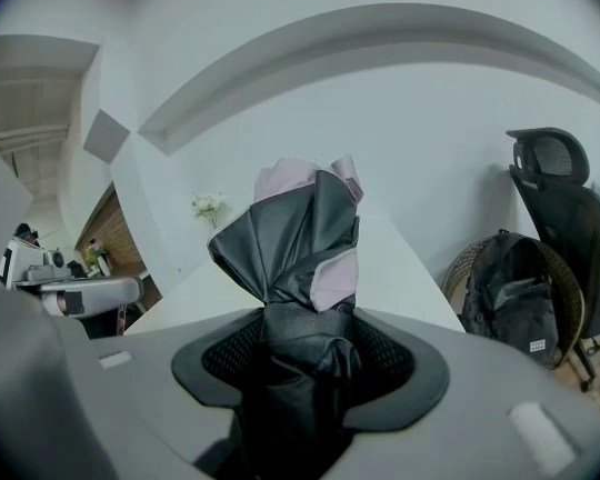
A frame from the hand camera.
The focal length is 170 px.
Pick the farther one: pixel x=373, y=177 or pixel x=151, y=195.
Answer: Pixel x=151, y=195.
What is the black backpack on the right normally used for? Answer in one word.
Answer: Carrying
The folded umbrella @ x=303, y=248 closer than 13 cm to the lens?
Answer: Yes.
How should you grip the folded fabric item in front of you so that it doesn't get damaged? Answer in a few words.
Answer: Gently, without tearing the fabric
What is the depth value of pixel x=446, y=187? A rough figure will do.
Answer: Roughly 47 cm.
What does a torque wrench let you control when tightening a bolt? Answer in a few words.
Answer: How much torque is applied
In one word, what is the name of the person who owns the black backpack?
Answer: Unknown
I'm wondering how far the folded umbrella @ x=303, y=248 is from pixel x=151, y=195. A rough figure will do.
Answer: Roughly 91 cm.
